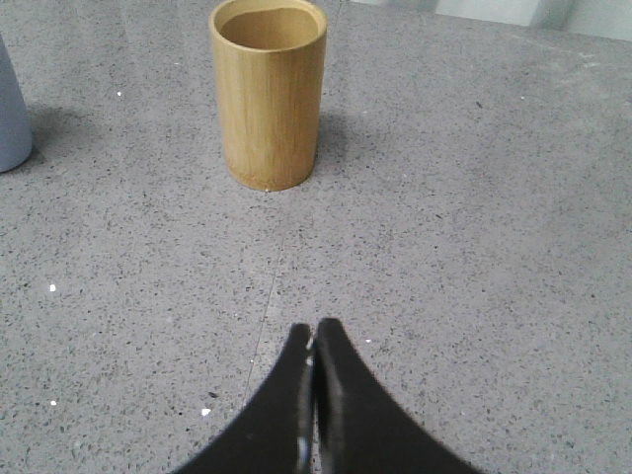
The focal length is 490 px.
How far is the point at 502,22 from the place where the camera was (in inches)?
25.49

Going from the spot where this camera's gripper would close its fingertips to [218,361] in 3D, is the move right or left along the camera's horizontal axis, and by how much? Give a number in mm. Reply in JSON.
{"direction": "left", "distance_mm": 63}

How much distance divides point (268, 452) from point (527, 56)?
629mm

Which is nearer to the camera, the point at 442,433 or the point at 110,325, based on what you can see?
the point at 442,433

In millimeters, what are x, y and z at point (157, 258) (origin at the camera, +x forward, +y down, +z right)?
(358, 24, -114)

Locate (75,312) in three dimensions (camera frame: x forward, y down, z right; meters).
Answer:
(0.325, 0.058, -0.157)

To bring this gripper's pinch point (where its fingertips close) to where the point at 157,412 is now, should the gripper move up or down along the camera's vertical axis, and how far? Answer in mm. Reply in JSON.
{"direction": "down", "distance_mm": 78}

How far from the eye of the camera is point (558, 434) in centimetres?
29.7

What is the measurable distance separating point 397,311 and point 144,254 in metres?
0.188

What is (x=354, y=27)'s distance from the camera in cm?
60.1

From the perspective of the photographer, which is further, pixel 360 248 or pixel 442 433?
pixel 360 248

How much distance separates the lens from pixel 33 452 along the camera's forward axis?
268 mm

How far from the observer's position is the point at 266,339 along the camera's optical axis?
323 mm

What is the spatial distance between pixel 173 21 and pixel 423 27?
0.305 metres

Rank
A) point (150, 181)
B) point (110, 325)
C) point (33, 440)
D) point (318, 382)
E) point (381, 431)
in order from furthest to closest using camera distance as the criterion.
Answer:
point (150, 181)
point (110, 325)
point (33, 440)
point (318, 382)
point (381, 431)

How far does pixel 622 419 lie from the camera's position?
1.005ft

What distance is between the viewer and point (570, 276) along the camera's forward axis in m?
0.376

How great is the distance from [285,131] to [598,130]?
0.343 metres

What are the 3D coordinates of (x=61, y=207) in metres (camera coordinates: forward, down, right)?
(0.381, -0.014, -0.195)

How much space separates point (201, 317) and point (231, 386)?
0.053m

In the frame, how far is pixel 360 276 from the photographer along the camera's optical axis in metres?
0.362

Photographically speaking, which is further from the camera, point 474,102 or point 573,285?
point 474,102

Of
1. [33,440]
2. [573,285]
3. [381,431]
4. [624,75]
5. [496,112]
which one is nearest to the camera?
[381,431]

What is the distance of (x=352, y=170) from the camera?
43.5 centimetres

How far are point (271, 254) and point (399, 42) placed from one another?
351mm

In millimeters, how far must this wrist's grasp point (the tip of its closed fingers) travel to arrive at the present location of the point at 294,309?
225

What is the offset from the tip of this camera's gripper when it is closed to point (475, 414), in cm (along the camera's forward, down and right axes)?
(18.5, 8.4, 9.7)
